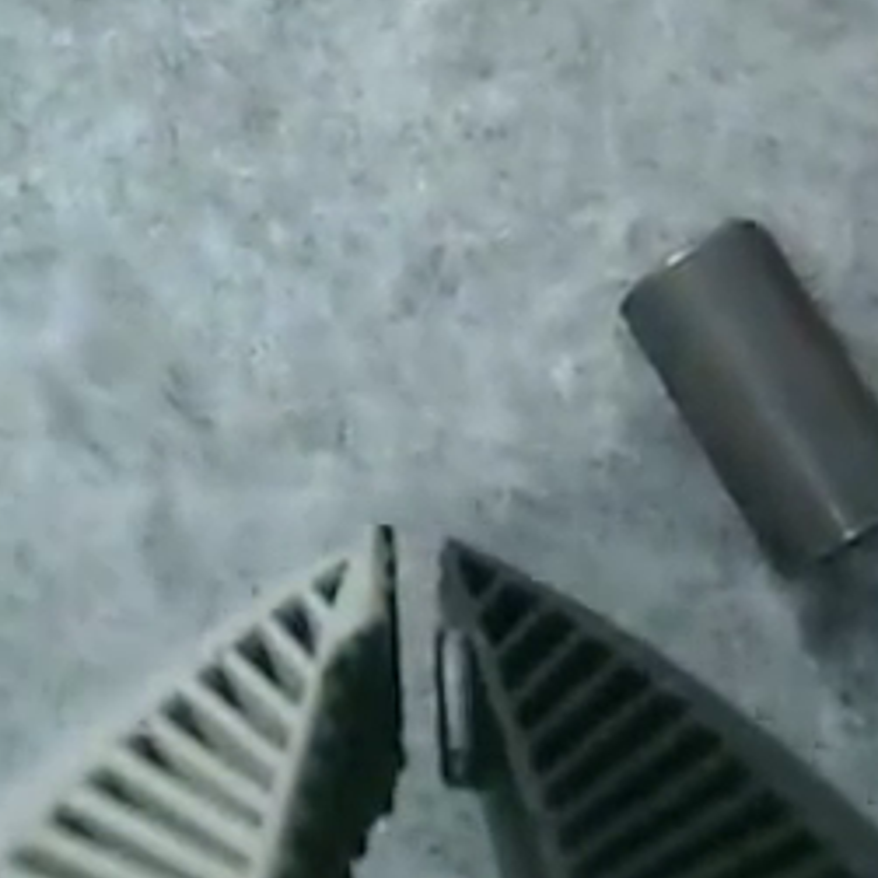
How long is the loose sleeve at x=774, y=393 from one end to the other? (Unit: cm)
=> 3.4 centimeters
